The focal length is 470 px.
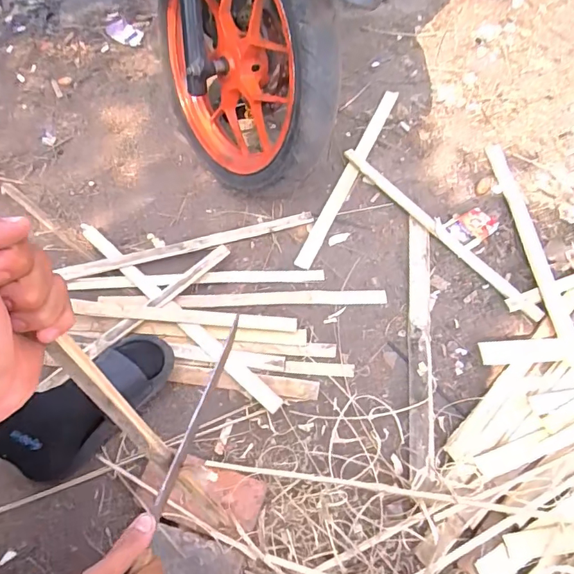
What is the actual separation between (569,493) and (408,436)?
8.78 inches

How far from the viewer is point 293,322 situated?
81.3 centimetres

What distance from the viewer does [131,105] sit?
3.793 ft

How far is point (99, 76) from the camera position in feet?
3.950

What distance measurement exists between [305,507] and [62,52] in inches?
49.27

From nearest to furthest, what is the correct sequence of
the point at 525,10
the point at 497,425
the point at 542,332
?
1. the point at 497,425
2. the point at 542,332
3. the point at 525,10

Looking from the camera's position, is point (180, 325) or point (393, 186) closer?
point (180, 325)

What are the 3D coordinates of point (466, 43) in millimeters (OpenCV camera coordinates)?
(504, -684, 1311)

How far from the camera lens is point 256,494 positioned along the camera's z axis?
2.171 ft

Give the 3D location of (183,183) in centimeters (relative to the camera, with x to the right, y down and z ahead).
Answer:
(-22.8, -22.8, 102.8)

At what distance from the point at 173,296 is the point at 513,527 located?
2.050 ft

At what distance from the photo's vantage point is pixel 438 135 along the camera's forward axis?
110.6 cm

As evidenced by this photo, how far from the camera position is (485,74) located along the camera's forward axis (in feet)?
4.039

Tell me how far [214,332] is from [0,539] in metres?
0.418

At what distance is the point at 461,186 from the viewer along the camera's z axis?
1019mm

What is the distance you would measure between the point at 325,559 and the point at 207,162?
796 mm

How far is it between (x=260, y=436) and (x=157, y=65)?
100.5 centimetres

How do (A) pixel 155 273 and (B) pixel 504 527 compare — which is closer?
(B) pixel 504 527

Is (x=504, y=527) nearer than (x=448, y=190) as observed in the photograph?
Yes

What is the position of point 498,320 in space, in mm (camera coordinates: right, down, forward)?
(377, 59, 833)

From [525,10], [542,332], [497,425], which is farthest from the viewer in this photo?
[525,10]

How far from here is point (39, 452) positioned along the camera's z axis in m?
0.642

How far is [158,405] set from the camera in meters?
0.767
